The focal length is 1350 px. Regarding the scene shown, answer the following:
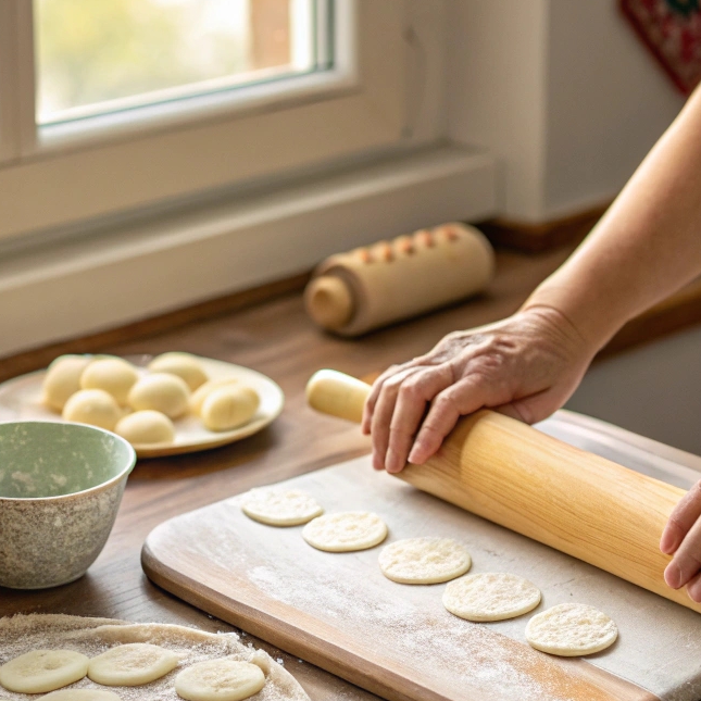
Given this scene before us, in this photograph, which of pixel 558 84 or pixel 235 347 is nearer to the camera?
pixel 235 347

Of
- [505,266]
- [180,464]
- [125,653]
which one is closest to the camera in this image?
[125,653]

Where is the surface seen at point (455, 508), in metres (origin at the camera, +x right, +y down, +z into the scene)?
(0.09, 0.13, 1.13)

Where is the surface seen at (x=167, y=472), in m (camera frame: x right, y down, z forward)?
(-0.17, 0.11, 1.26)

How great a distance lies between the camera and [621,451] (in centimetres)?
124

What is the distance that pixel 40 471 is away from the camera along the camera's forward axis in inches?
43.1

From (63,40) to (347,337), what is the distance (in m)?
0.48

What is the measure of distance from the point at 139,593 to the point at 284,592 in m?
0.12

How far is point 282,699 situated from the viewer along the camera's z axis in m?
0.88

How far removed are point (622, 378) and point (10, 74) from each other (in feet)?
2.94

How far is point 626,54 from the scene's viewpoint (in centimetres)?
200

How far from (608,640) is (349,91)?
1.13m

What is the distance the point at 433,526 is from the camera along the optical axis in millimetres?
1097

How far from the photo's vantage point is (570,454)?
3.50ft

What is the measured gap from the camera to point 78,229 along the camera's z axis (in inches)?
64.9

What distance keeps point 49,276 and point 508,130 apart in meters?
0.76

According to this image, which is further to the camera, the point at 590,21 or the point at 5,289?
the point at 590,21

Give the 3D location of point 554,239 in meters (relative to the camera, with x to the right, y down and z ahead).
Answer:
(0.30, -0.16, 1.97)

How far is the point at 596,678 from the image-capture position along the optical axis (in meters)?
0.88

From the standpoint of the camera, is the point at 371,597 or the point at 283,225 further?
the point at 283,225

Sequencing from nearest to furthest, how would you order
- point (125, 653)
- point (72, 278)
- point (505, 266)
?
point (125, 653) < point (72, 278) < point (505, 266)

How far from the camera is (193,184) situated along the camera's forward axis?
172cm

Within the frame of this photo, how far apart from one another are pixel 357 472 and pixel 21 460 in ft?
0.97
